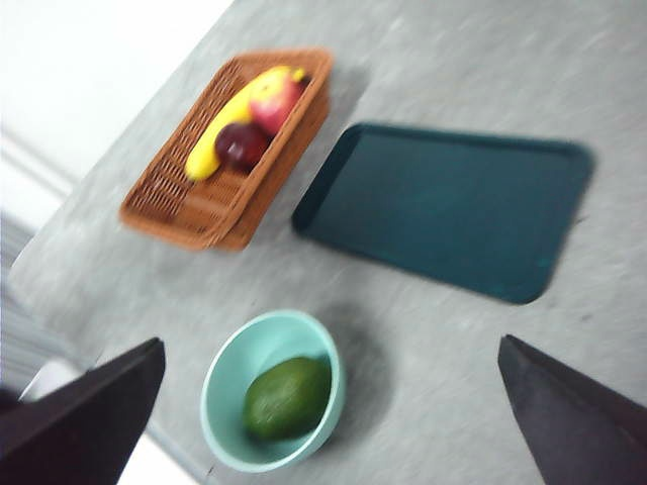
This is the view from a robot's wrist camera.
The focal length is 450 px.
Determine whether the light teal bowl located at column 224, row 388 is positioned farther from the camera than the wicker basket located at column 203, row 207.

no

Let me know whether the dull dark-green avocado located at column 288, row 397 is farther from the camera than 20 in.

no

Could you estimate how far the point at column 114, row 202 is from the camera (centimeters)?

The point at column 114, row 202 sits about 68.9 cm away.

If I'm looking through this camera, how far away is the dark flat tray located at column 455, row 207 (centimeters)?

Looks like 42.3 cm.

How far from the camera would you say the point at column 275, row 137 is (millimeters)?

It's 497 mm away.

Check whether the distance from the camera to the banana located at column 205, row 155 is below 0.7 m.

yes

